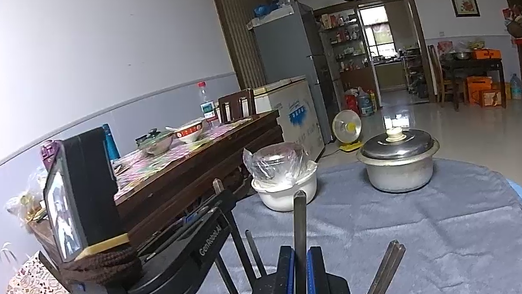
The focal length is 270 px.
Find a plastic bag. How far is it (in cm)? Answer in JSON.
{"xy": [281, 165], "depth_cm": 65.0}
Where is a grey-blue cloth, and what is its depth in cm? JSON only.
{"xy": [480, 268], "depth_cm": 34.0}
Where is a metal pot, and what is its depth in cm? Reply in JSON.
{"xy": [399, 161], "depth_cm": 57.5}
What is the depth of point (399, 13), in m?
3.763
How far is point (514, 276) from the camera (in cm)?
29.4
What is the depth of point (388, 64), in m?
4.485
